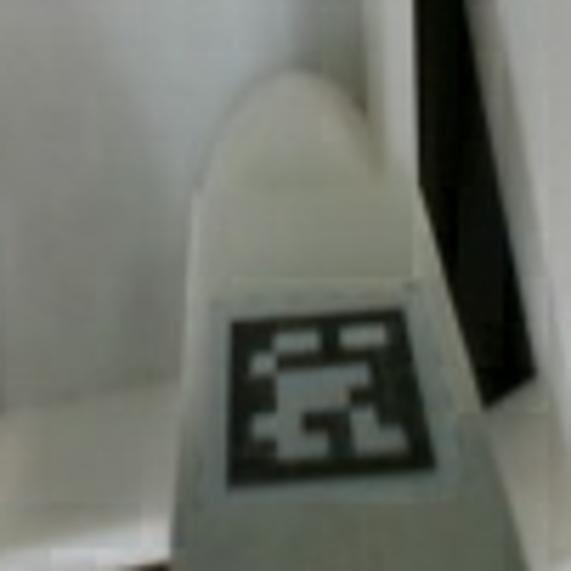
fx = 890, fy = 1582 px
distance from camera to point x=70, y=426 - 0.155 m
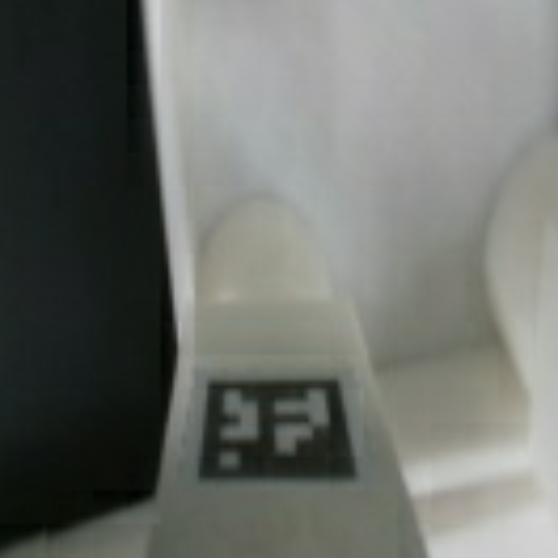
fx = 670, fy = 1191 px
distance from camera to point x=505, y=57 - 0.152 m
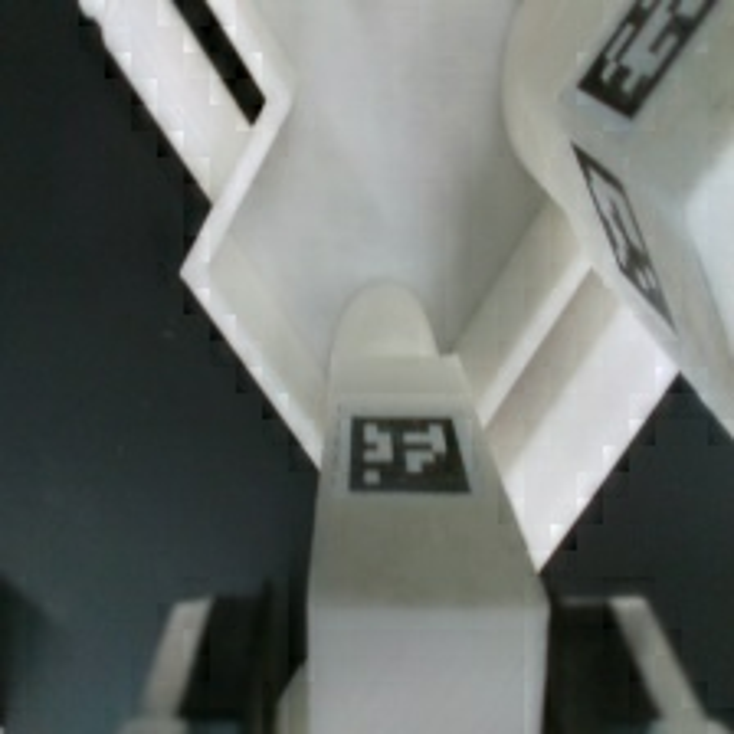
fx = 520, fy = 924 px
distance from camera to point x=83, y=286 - 0.147 m
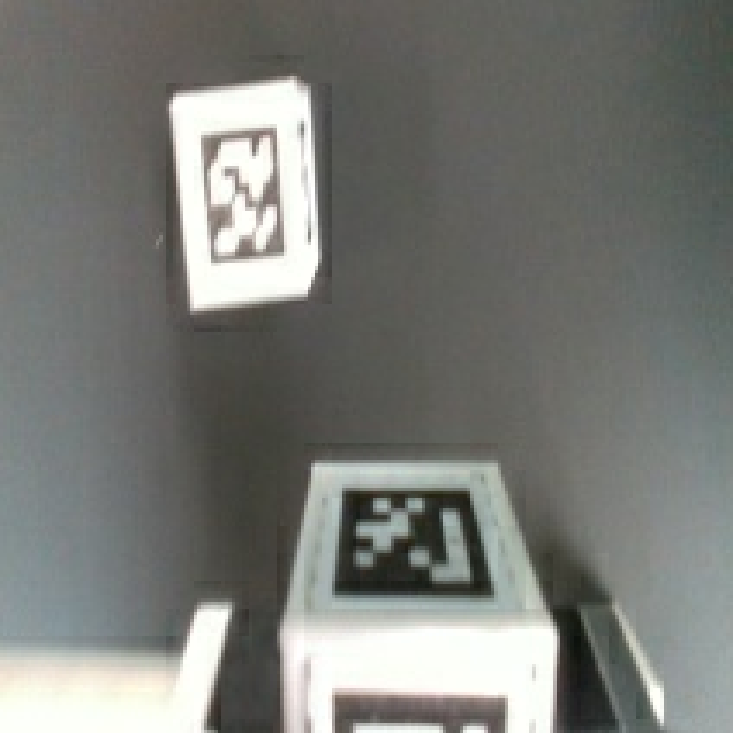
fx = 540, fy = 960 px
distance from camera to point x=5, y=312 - 0.174 m
